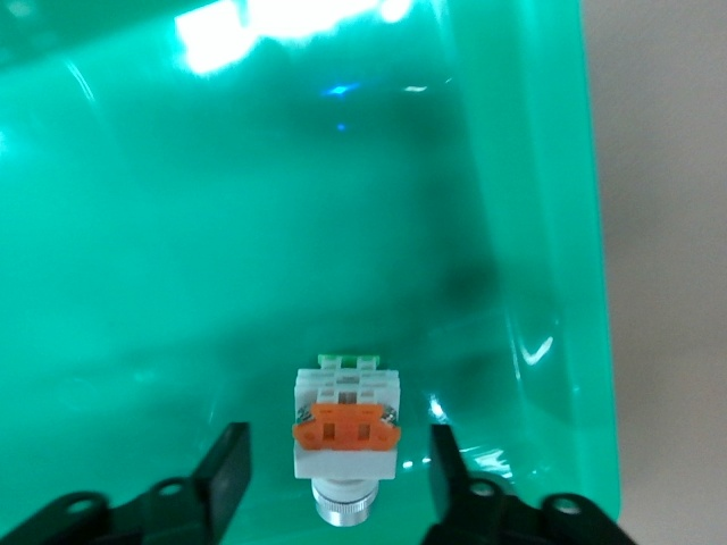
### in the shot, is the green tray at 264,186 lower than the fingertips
no

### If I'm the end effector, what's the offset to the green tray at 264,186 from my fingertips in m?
left by 0.023 metres, up by 0.093 metres, back by 0.015 metres

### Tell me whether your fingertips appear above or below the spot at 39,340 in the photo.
below

